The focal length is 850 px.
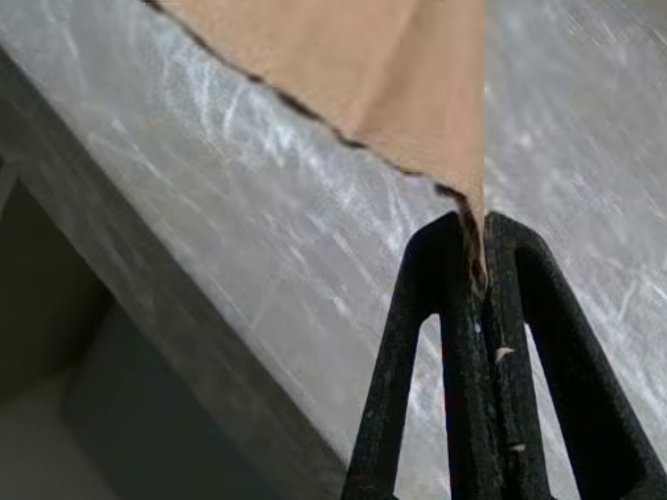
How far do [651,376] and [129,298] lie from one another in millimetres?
211

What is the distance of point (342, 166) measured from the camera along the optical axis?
31.4 centimetres

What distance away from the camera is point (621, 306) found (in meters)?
0.36

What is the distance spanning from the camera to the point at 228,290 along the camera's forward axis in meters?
0.25

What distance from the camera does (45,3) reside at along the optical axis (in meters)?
0.28

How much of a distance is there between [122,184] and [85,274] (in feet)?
0.92

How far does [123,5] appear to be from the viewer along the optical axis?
30.2 cm

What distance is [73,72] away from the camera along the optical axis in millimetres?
272

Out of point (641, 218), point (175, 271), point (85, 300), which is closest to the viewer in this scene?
point (175, 271)

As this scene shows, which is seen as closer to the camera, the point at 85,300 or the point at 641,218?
the point at 641,218

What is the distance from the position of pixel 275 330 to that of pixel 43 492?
1.435 feet

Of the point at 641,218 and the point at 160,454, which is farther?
the point at 160,454

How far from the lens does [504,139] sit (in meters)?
0.39

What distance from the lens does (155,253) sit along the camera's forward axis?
25.6 cm

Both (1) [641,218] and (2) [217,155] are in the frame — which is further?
(1) [641,218]

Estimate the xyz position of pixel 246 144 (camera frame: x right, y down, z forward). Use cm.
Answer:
(-2.8, -3.5, 29.4)

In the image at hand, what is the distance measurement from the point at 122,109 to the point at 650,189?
0.29 meters

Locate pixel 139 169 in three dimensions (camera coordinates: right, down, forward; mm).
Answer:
(-57, -24, 263)

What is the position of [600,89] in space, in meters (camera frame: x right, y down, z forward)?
(0.153, -0.092, 0.480)

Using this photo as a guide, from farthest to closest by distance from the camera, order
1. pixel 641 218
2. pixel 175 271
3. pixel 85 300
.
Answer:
pixel 85 300 > pixel 641 218 > pixel 175 271

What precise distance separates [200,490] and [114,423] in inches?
3.21

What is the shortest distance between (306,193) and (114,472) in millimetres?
404

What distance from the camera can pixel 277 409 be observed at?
0.25m
